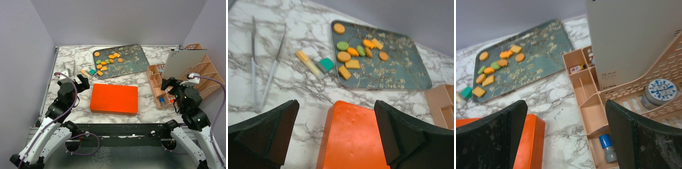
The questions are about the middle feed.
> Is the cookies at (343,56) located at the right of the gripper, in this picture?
yes
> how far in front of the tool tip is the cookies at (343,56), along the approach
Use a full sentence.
The forward offset of the cookies at (343,56) from the gripper's fingertips along the gripper's pointing direction is 31 cm.
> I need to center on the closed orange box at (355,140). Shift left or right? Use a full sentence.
With the gripper as reference, the closed orange box at (355,140) sits to the right.
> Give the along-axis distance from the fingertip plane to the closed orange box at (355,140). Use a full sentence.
Looking down the gripper's axis, the fingertips are behind the closed orange box at (355,140) by 3 cm.
